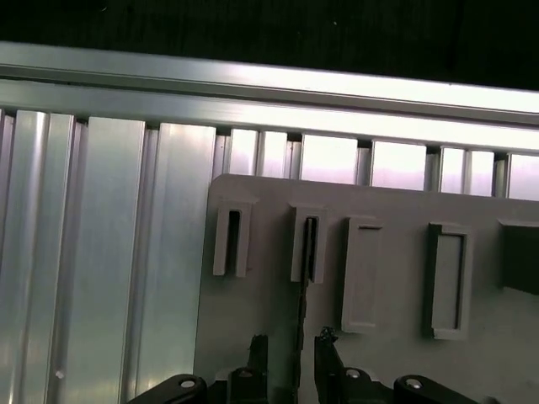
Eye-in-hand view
(1) Would rotating the camera to the left push the grey holder block located at 448,279 further from the centre of view?
[A] yes
[B] no
Solution: [A]
(2) Suppose the picture is rotated 270 degrees clockwise. Is the grey fixture tray located at 413,269 then in the top or bottom half?
[A] bottom
[B] top
Solution: [B]
